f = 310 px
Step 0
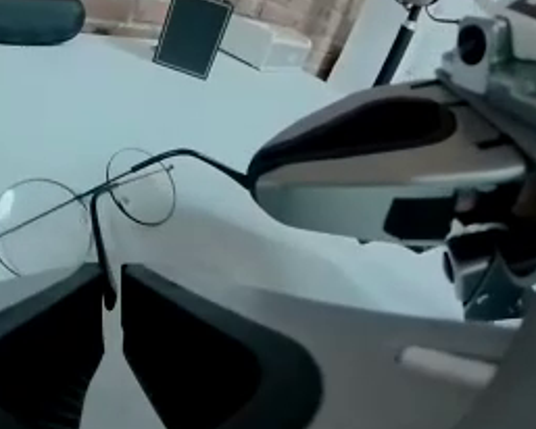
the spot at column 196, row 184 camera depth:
25.4 cm
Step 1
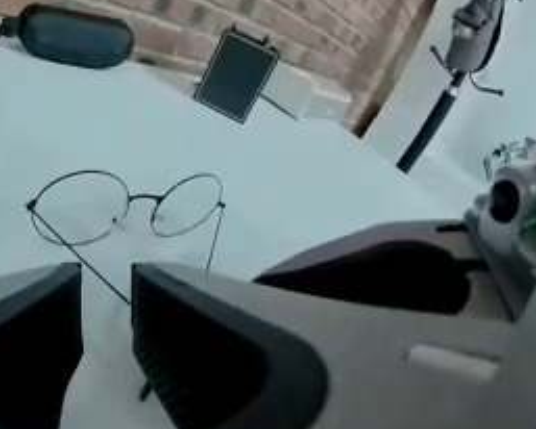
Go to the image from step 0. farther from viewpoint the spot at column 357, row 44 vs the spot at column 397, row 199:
the spot at column 357, row 44
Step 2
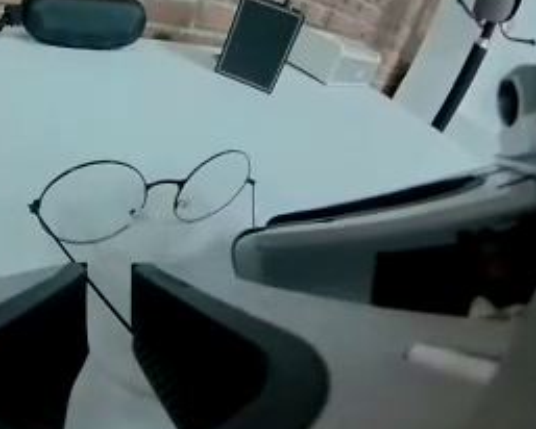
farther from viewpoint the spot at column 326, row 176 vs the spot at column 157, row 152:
the spot at column 326, row 176
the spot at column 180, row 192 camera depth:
22.0 cm
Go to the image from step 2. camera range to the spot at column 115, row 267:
15.7 cm
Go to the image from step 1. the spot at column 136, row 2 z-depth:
39.4 cm
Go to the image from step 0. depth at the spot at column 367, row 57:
121.8 cm
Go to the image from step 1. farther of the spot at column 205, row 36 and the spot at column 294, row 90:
the spot at column 294, row 90
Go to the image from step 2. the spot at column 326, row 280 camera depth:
11.7 cm
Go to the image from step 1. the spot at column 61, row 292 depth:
8.4 cm
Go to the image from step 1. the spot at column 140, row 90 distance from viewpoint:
37.5 cm
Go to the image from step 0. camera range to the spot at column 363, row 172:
12.6 cm
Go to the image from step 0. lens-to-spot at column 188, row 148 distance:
28.3 cm
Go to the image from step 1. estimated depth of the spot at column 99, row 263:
17.2 cm
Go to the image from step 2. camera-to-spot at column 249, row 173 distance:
28.1 cm
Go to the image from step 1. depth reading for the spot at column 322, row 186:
47.1 cm
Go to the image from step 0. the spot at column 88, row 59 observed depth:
31.8 cm
